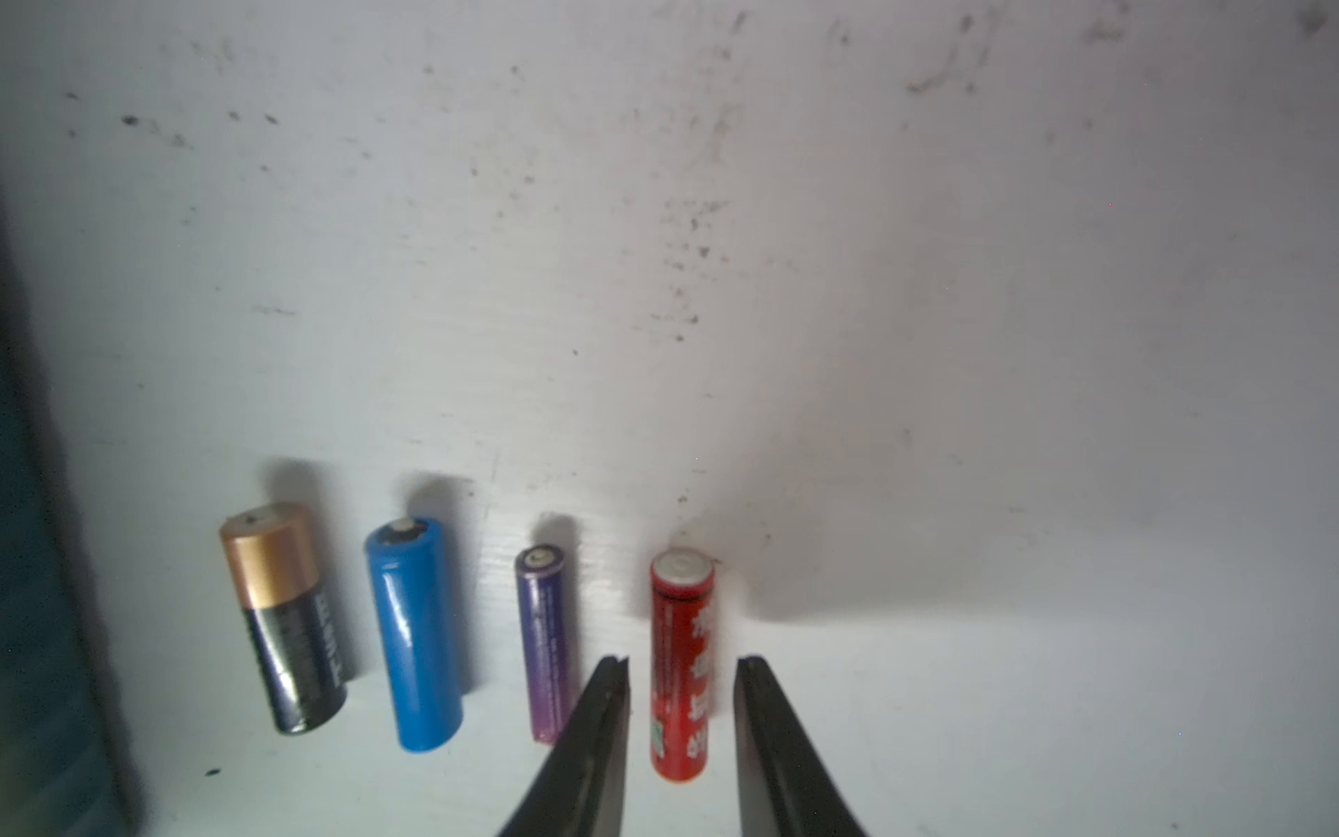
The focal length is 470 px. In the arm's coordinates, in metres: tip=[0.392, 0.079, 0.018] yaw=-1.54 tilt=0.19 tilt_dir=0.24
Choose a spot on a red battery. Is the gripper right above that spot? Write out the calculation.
Red battery: pixel (680, 616)
Where the gripper would land: (672, 678)
Error right in the picture: about 0.001 m
Error up in the picture: about 0.015 m
Picture right, in the arm's axes = (cos(yaw), sin(yaw)) = (cos(-1.54), sin(-1.54)) = (0.031, -1.000)
Picture up, in the arm's axes = (-sin(yaw), cos(yaw)) = (1.000, 0.031)
Move = error right * picture right + error up * picture up = 0.001 * (0.031, -1.000) + 0.015 * (1.000, 0.031) = (0.015, -0.001) m
Goal = tip + move = (0.392, 0.079) + (0.015, -0.001) = (0.407, 0.078) m
Distance to move = sqrt(0.015^2 + (-0.001)^2) = 0.015 m
Lined up (within 0.02 m)? 0.015 < 0.02, so yes
